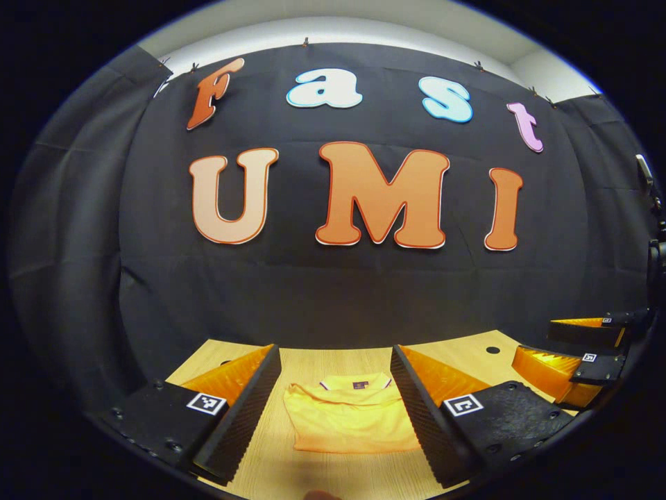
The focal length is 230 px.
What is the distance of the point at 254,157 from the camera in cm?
54.4

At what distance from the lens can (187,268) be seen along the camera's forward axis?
0.593m

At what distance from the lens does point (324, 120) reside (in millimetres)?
523

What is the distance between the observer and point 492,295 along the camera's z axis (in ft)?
2.187

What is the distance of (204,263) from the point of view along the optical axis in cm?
59.4

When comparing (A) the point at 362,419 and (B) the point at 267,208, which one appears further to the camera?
(B) the point at 267,208

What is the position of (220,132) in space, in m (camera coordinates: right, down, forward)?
(-0.336, -0.399, 0.517)

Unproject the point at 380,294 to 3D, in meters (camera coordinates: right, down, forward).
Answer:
(0.143, 0.150, 0.645)

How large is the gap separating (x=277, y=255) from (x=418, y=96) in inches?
28.54

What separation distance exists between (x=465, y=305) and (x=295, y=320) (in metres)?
0.592

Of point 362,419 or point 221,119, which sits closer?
point 362,419

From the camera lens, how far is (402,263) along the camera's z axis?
24.79 inches

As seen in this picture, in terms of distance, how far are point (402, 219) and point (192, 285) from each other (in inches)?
26.79

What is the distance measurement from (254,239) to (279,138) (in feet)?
1.083

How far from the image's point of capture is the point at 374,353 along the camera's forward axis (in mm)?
655

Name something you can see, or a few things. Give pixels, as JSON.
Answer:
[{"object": "light wooden table", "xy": [322, 471]}]

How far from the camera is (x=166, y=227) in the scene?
1.846ft
